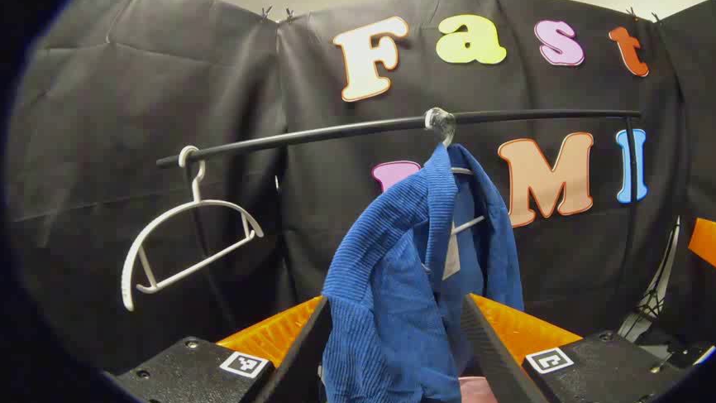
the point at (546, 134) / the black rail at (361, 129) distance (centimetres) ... 60.9
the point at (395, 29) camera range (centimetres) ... 65.8
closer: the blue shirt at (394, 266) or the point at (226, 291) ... blue shirt at (394, 266)
